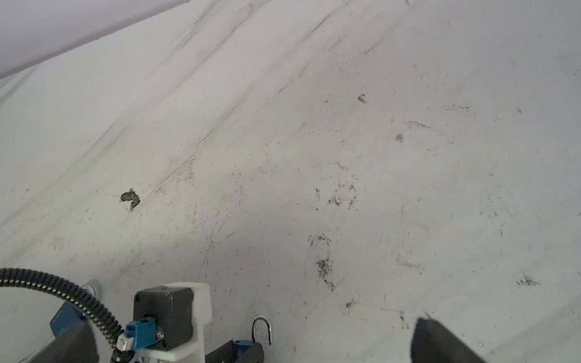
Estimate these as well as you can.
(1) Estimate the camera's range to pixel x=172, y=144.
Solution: 0.416 m
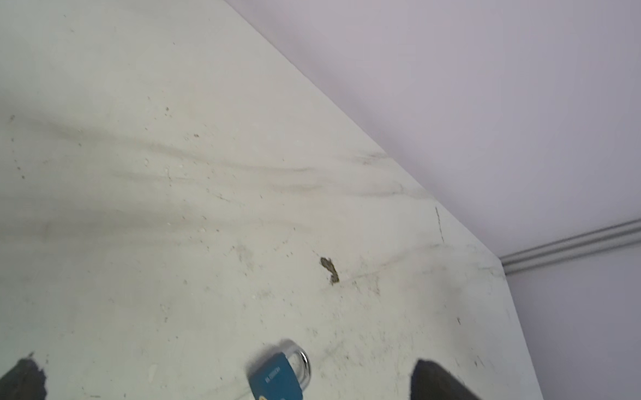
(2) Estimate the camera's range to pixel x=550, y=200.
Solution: 0.815 m
